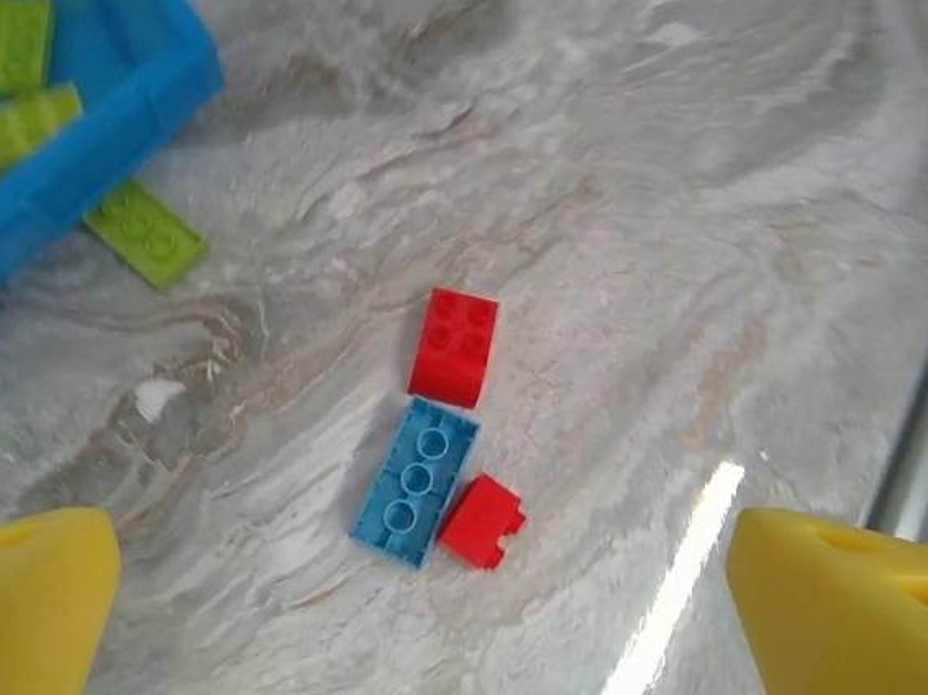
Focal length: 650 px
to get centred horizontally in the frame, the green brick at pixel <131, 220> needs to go right.
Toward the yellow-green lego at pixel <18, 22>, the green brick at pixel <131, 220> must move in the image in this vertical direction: up.
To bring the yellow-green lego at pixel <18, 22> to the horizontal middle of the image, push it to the right.
